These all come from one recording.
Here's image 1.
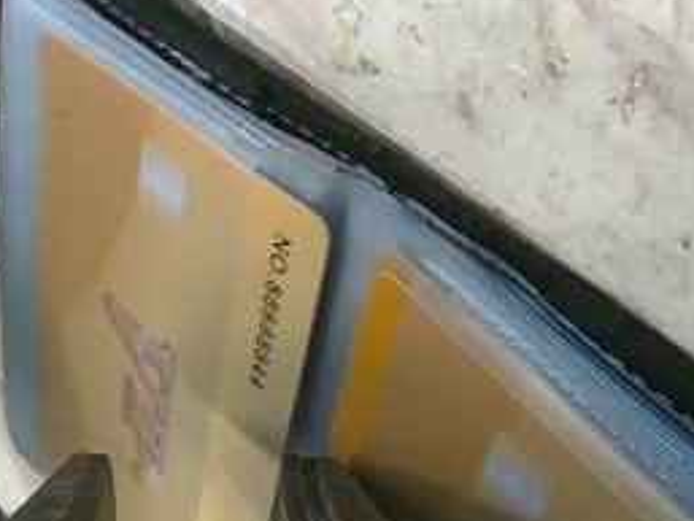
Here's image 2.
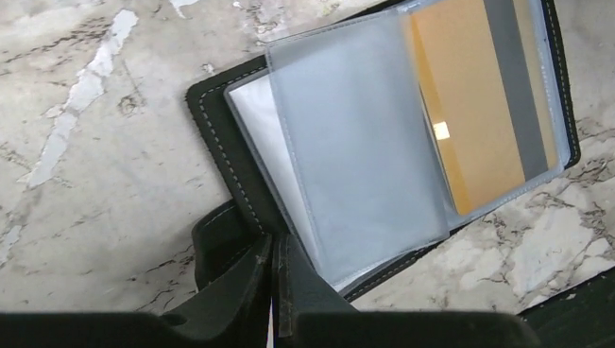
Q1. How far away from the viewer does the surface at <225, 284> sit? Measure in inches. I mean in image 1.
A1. Around 5.8 in.

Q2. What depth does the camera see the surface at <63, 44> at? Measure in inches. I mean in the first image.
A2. Its depth is about 6.1 in.

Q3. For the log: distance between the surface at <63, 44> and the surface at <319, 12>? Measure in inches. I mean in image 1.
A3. Approximately 1.6 in.

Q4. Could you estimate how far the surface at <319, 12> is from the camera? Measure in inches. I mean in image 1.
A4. Around 5.3 in.

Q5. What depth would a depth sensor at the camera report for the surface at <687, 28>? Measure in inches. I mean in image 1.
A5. Maybe 4.0 in.

